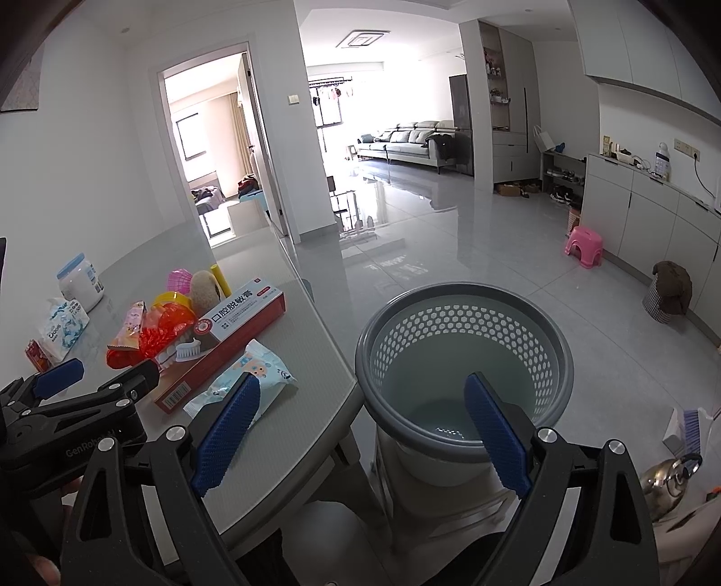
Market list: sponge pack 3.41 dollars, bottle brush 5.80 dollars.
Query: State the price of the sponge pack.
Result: 3.41 dollars
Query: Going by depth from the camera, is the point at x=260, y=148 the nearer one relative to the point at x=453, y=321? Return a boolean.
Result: false
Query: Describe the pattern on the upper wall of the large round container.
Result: It has a band of small holes arranged like a honeycomb.
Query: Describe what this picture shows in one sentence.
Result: A wide-angle view of a bright home interior shows gripper jaws in front of a table with assorted small items and a round grey basket, with a sofa and cabinets further back.
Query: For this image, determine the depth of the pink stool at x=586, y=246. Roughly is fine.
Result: 5 ft
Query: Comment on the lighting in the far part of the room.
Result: The far area near the window is very bright and looks overexposed.
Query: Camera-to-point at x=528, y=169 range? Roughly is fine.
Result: 10 ft
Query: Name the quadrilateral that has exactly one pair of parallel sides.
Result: A trapezoid (trapezium in British English)
